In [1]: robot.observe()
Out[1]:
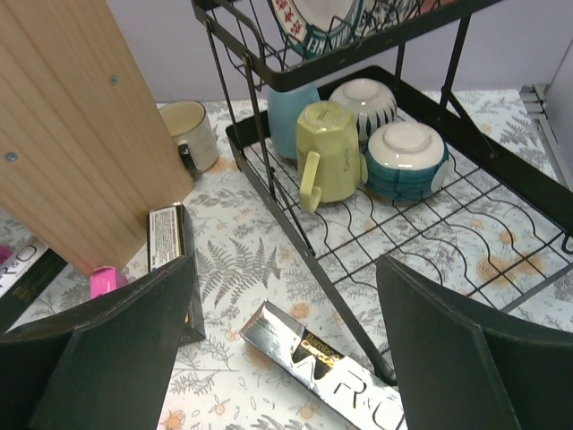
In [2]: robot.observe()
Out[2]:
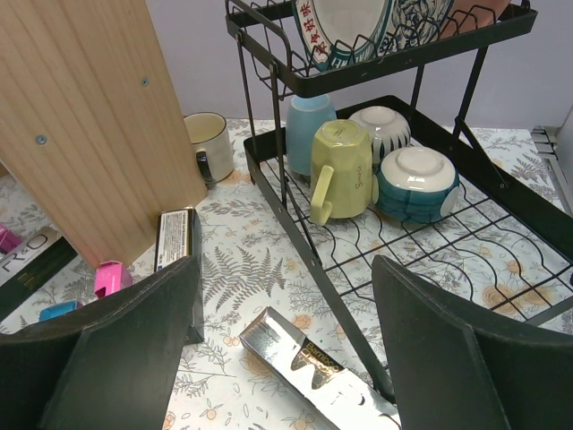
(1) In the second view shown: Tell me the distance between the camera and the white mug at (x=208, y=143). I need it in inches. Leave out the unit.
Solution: 20.5
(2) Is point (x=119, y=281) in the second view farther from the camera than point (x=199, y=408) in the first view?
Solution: yes
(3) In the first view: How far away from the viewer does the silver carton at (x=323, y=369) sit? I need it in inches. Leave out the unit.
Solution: 13.0
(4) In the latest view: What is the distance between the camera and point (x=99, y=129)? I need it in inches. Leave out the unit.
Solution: 14.7
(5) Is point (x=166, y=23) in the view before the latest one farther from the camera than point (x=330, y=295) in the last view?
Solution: yes
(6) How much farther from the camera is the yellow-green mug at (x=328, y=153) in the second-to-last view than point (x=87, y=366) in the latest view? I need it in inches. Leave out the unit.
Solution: 13.3
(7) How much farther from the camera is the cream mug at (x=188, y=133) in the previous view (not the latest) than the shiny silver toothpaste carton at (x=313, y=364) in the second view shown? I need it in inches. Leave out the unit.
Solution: 6.6
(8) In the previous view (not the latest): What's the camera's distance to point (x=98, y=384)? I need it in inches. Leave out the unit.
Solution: 2.9
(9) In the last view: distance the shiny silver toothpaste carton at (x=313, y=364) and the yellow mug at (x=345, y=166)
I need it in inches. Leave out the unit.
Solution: 8.7
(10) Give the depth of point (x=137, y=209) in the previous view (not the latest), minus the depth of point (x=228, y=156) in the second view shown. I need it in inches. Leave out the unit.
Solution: -4.1
